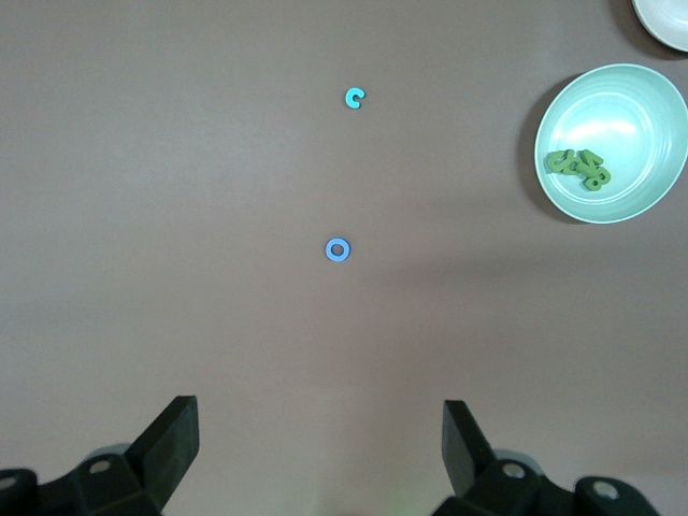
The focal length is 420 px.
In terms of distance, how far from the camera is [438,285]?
0.598 meters

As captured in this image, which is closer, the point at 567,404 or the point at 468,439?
the point at 468,439

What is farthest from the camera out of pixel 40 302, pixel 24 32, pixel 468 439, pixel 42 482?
pixel 42 482

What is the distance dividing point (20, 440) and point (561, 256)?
877mm

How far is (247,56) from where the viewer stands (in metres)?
0.534

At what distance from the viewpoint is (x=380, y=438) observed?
2.140ft

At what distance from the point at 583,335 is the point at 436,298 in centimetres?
22.8

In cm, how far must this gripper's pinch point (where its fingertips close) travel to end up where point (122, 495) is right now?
8.4

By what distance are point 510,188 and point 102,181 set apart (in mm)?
560

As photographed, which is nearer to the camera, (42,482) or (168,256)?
(168,256)

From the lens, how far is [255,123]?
1.811 ft

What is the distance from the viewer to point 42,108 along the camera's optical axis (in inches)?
21.64

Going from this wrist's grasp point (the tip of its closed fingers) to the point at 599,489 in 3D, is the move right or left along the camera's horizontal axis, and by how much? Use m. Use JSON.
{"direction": "right", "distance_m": 0.069}

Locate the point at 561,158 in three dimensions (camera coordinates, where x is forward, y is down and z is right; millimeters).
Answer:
(551, -139, 285)

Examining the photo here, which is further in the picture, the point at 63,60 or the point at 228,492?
the point at 228,492

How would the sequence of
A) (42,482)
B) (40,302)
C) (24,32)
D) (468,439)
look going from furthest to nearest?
(42,482)
(40,302)
(24,32)
(468,439)

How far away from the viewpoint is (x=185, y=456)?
140 mm

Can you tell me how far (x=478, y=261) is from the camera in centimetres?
59.0

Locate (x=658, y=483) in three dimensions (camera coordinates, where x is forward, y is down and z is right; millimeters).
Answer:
(666, 355, 500)

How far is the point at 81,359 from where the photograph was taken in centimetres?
62.8

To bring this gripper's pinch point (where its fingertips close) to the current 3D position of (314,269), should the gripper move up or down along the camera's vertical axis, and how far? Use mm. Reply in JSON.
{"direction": "up", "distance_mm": 53}

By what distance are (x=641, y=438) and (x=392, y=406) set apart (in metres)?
0.395

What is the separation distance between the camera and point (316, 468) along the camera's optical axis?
2.184 feet

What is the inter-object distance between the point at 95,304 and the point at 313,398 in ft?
1.156

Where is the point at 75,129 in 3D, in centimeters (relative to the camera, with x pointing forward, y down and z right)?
(55.5, -17.9, -36.5)

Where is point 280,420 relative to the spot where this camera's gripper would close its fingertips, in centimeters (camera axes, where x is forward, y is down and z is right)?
(48.3, 18.4, -9.5)

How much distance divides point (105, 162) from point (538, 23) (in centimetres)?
59.6
